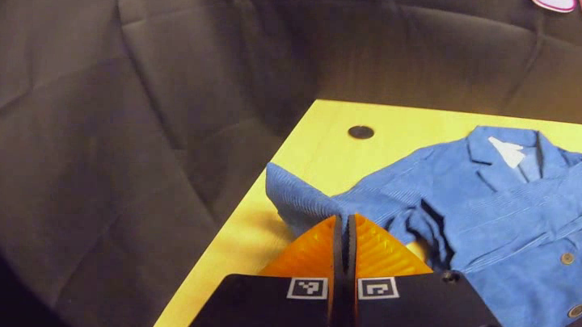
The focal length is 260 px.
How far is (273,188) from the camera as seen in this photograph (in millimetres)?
208

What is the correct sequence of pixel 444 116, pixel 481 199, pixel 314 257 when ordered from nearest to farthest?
pixel 314 257 → pixel 481 199 → pixel 444 116

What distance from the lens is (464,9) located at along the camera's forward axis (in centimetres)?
31.5

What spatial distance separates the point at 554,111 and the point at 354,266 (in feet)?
2.344

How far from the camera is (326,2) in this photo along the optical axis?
40.7 centimetres

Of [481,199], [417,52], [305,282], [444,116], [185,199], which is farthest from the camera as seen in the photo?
[185,199]

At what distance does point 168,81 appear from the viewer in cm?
52.9

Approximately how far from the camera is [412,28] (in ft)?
1.289

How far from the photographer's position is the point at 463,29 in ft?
1.144

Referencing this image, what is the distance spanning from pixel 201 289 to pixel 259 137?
1.821 feet

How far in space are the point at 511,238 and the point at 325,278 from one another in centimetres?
30.0

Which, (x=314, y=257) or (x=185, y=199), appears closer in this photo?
(x=314, y=257)

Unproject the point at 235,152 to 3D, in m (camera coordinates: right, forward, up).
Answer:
(-0.161, 0.737, 0.033)

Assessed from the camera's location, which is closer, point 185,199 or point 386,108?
point 386,108

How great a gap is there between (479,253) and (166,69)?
681mm

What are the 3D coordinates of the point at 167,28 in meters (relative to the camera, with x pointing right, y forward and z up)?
(-0.295, 0.457, 0.315)

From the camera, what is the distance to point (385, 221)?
0.313 meters

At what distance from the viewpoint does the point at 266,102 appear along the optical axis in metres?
0.668

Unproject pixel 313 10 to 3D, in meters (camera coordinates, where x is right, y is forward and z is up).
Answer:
(0.031, 0.429, 0.343)

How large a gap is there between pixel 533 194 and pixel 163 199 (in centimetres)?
77.4

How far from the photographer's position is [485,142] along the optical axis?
0.388 metres

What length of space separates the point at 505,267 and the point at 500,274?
0.040ft

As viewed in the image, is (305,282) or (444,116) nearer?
(305,282)
